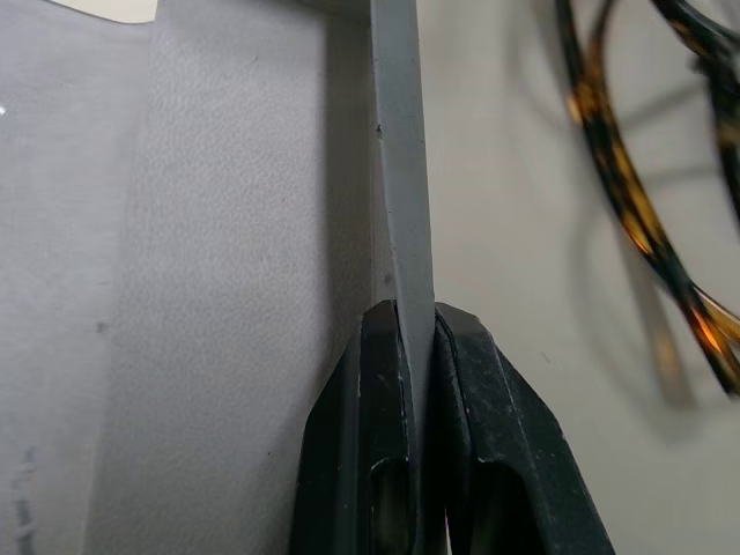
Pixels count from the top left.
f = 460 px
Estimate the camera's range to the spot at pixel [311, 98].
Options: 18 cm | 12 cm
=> 12 cm
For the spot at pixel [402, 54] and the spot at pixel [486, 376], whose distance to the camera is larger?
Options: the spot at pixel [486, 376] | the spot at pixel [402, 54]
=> the spot at pixel [402, 54]
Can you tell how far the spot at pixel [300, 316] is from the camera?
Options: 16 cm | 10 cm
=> 10 cm
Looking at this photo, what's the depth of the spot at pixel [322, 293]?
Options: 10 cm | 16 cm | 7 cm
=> 10 cm
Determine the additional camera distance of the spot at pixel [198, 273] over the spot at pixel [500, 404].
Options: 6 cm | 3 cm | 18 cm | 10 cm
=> 3 cm
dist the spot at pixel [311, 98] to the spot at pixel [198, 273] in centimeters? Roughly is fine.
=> 6 cm
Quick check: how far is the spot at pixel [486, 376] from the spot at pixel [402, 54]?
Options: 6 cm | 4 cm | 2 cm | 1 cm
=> 6 cm
